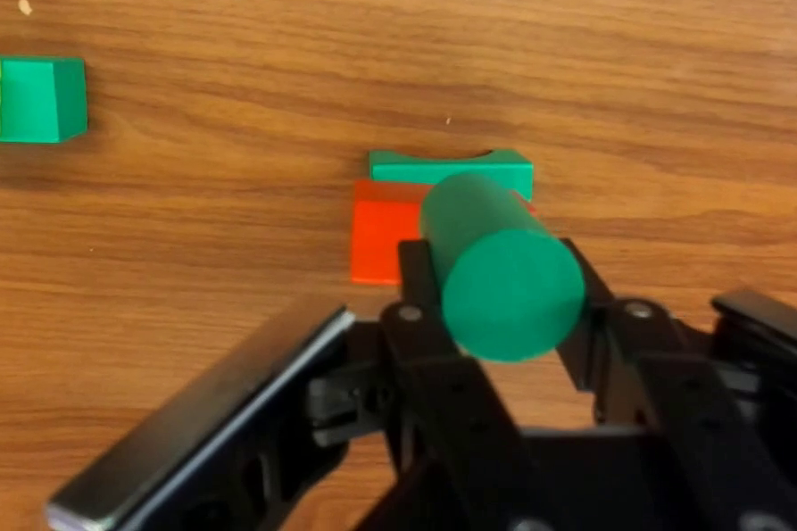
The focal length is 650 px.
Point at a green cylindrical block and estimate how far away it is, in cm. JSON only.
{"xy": [512, 284], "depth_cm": 14.3}
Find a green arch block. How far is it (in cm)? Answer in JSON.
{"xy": [397, 168], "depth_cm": 24.1}
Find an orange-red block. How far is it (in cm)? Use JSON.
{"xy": [386, 202], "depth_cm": 21.1}
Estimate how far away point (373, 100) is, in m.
0.263
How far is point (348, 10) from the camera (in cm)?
25.4
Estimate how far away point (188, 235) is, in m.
0.271
